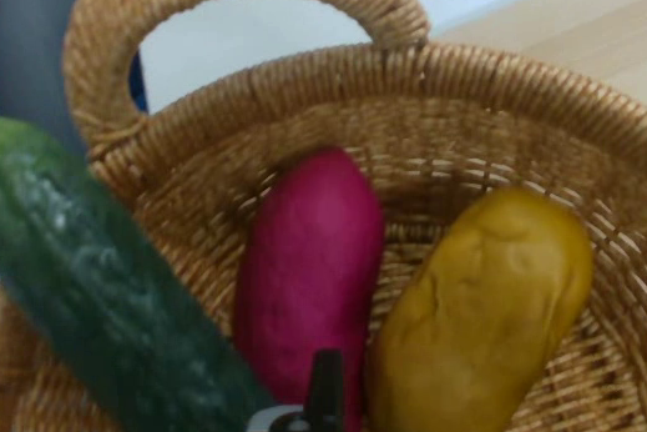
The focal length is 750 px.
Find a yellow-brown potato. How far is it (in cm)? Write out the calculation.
Pixel: (473, 332)
Edges: (408, 283), (542, 370)
Size in pixels = √((542 − 408)² + (370 − 283)²) = 160 px
Physical size ≈ 4.6 cm
Depth = focal length × physical size ÷ size in pixels = 750 × 4.6 ÷ 160 = 21.6 cm
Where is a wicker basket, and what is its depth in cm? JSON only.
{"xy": [445, 122], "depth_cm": 24.3}
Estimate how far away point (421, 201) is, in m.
0.275
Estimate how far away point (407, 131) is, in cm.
25.1
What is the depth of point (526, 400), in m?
0.264
